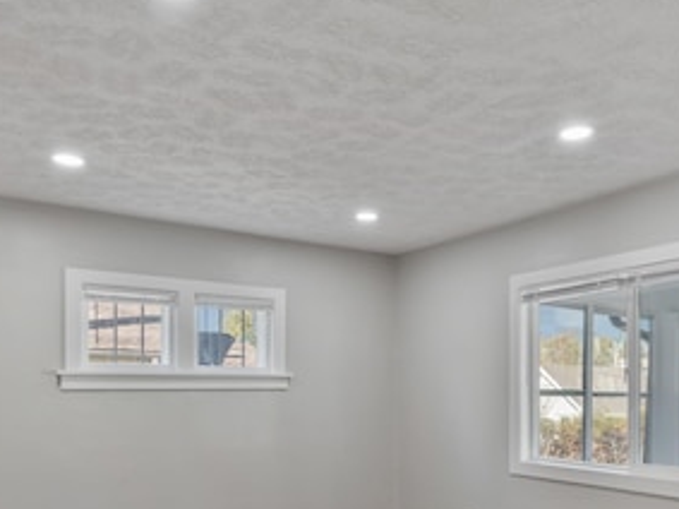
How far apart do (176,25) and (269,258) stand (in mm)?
2924

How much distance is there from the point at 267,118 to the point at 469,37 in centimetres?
99

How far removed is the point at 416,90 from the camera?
8.75ft

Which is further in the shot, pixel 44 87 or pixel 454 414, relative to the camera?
pixel 454 414

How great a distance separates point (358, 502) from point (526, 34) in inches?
157

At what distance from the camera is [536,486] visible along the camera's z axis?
415 centimetres

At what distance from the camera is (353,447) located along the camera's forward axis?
5.23m

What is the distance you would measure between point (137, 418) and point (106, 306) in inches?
29.8

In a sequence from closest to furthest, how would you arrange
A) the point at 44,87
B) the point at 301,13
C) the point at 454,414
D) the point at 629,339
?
the point at 301,13, the point at 44,87, the point at 629,339, the point at 454,414

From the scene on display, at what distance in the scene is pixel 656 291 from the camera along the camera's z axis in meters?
3.73

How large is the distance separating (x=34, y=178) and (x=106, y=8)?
1.92 m

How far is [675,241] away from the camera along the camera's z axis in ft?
11.6

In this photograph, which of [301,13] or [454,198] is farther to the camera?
[454,198]

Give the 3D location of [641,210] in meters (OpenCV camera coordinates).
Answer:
(1.68, -0.23, 3.75)

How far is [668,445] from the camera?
3531 millimetres

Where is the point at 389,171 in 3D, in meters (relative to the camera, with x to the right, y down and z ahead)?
(0.27, -0.41, 3.59)

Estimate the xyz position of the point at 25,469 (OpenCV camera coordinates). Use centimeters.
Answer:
(-185, 128, 395)

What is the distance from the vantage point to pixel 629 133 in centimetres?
304

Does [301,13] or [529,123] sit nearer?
[301,13]

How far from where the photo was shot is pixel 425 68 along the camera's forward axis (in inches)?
98.4

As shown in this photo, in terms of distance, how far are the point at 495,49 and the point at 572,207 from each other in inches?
82.2

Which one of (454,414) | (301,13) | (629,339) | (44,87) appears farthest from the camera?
(454,414)

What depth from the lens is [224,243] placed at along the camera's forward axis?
4.89 m
